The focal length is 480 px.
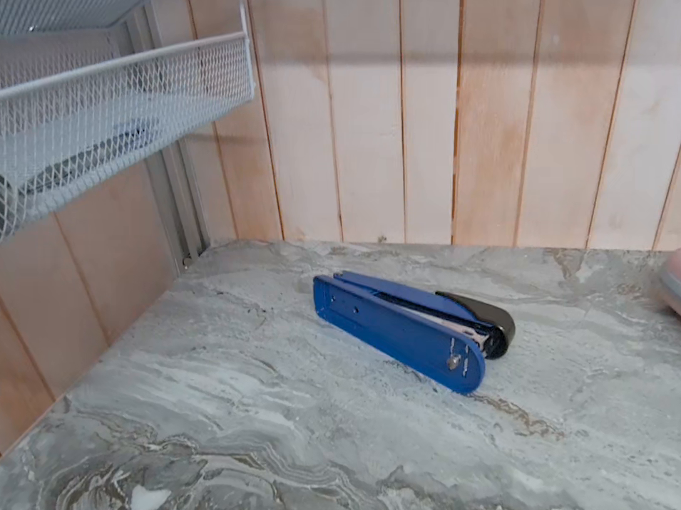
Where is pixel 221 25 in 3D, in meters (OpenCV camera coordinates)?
(-0.099, -0.181, 0.463)

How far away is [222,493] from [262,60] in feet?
1.18

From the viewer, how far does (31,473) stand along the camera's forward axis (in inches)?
10.55

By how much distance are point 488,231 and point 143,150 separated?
31.0 cm

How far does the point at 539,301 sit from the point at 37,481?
340 mm

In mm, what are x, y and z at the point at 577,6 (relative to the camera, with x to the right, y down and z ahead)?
(191, -181, 392)

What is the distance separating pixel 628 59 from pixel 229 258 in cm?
38.1

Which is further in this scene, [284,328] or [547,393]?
[284,328]

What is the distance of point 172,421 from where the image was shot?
287 millimetres

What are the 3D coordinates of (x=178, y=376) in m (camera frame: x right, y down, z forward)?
(-0.105, 0.078, 0.322)

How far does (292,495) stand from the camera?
23.2 cm

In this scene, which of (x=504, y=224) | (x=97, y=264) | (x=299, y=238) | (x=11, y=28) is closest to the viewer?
(x=11, y=28)

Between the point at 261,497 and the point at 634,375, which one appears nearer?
the point at 261,497

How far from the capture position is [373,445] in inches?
9.93

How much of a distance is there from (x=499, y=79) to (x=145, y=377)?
1.173 feet

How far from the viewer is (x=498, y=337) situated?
0.30 m

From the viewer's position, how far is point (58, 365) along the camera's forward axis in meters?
0.37

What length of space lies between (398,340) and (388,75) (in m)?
0.25

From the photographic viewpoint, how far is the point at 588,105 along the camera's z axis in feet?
1.36

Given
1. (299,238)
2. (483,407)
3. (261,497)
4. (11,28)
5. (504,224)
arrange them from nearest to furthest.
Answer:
(261,497) → (483,407) → (11,28) → (504,224) → (299,238)

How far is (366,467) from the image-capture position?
0.24m

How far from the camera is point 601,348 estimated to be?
29.8cm

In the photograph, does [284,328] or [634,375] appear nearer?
[634,375]
